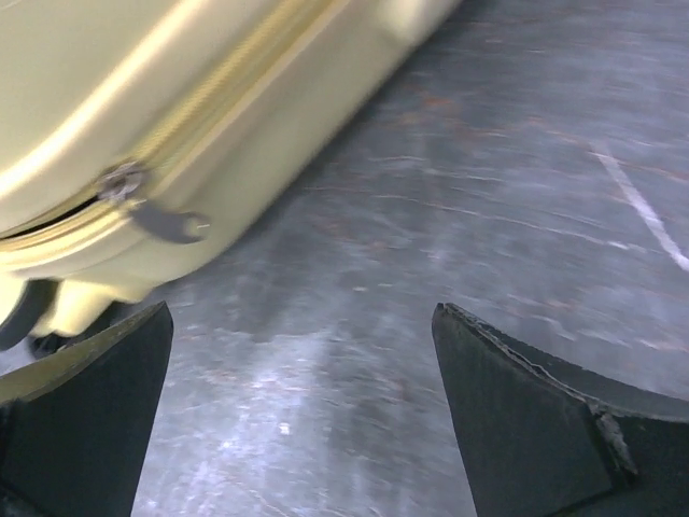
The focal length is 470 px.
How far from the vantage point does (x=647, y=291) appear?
0.673ft

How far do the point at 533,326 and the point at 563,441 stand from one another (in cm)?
14.0

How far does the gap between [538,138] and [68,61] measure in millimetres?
204

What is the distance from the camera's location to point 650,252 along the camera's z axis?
20.9cm

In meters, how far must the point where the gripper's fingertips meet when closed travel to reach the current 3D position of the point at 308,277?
0.087

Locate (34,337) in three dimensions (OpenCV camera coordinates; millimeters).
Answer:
(-163, 42, 231)

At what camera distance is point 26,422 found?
6.8 cm

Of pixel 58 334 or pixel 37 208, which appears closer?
pixel 37 208

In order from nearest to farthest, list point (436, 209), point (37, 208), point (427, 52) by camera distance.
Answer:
point (37, 208), point (436, 209), point (427, 52)

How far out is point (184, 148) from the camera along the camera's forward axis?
13.7cm

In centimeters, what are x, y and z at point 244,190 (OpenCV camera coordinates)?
(-4.0, -2.7, 18.4)

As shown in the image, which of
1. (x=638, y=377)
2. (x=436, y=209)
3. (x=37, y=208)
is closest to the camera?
(x=37, y=208)

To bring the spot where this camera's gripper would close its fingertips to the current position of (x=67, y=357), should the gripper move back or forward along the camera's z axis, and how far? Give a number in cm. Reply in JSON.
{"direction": "back", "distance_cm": 5.6}

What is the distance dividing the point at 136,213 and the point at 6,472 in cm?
8.6

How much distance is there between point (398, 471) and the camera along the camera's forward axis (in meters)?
0.204

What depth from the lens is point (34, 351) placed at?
23.7 cm

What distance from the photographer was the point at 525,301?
0.213m

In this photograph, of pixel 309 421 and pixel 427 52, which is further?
pixel 427 52

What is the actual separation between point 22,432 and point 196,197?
0.343 feet

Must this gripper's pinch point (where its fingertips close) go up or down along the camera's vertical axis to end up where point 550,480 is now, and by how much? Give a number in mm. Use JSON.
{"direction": "down", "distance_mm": 21}

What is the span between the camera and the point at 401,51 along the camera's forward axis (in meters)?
0.192

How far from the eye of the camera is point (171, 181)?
0.141 m

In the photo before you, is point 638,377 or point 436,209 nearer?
point 638,377

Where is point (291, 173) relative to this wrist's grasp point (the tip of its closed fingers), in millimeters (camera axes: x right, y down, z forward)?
(-9, -54, 54)

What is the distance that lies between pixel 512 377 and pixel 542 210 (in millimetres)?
147

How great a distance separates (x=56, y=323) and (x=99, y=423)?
0.143 metres

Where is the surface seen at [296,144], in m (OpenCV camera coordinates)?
(-0.020, -0.046, 0.186)
